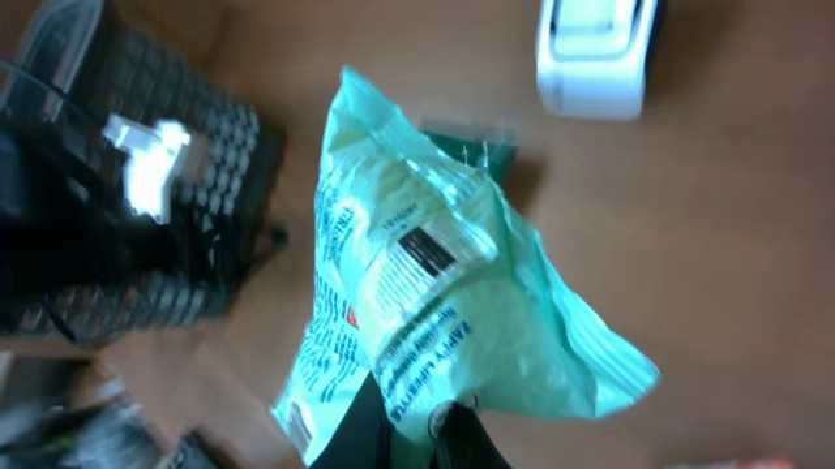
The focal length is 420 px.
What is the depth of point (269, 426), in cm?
53.6
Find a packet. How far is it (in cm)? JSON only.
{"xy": [444, 300], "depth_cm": 7.2}
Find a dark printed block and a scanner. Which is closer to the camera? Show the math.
Dark printed block: at (427, 250), depth ≈ 7.5 cm
Scanner: at (594, 52), depth ≈ 34.3 cm
Compare the depths: 7.5 < 34.3
Answer: dark printed block
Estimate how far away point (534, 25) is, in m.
0.454
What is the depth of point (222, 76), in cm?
83.3
